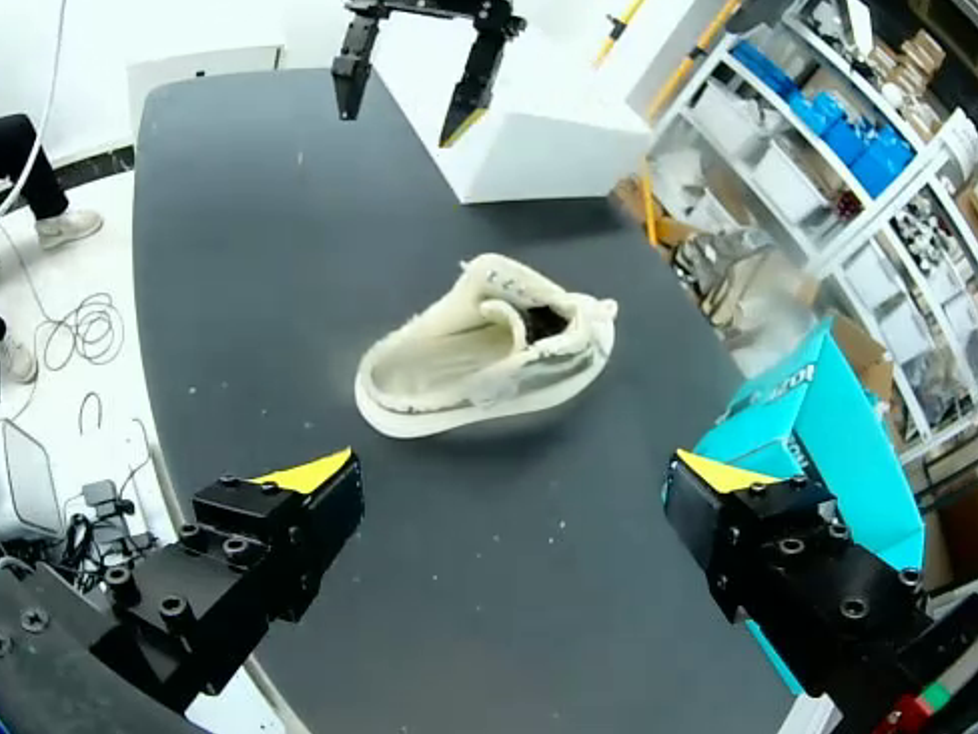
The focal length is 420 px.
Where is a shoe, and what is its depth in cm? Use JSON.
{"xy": [510, 345], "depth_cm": 33.9}
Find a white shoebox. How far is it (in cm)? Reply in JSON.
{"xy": [550, 141], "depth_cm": 48.9}
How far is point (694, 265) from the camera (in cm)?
180.9
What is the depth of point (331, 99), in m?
0.53
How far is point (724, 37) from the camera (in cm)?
173.4
